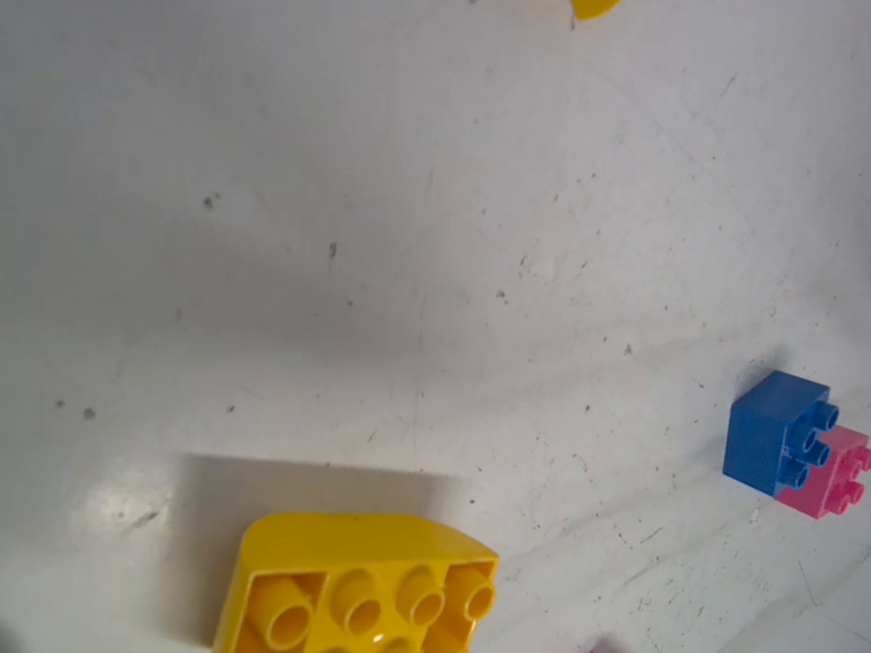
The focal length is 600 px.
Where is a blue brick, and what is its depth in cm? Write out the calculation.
Pixel: (774, 451)
Endpoints: (761, 491), (797, 378)
Size in pixels = sqrt((797 - 761)^2 + (491 - 378)^2) = 119 px
Real size: about 4.2 cm
Distance from the camera = focal length * real size / size in pixels = 600 * 4.2 / 119 = 21.2 cm
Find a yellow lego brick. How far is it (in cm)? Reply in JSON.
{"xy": [355, 606], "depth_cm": 12.0}
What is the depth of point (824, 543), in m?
0.359
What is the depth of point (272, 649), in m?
0.113
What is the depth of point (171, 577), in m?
0.114
